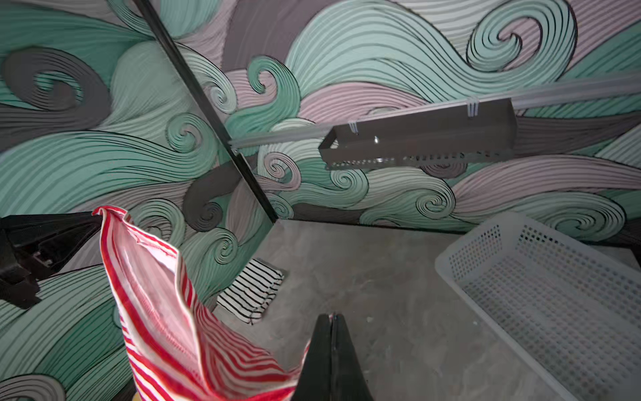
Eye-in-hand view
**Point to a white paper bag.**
The camera can't see the white paper bag from here.

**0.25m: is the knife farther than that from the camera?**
I can't find the knife in this picture.

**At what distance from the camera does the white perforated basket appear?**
Roughly 0.516m from the viewpoint.

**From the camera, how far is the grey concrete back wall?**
I can't tell, because I don't see any grey concrete back wall.

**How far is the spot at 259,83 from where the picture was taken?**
About 0.686m.

